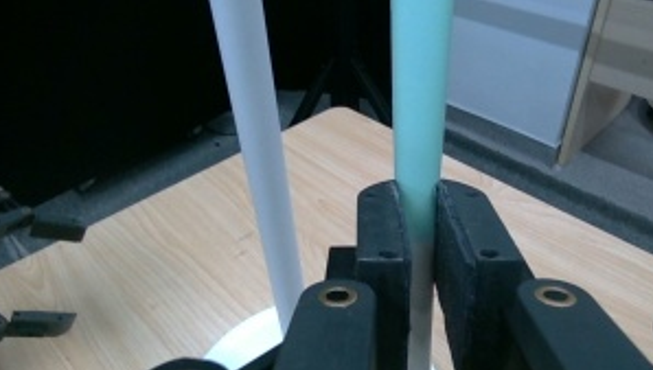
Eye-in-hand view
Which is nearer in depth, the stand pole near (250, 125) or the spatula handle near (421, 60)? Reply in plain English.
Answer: The spatula handle, I think.
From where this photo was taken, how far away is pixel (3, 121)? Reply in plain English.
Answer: It's 54.0 in away.
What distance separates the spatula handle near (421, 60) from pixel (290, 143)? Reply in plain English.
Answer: Just about 24.2 in.
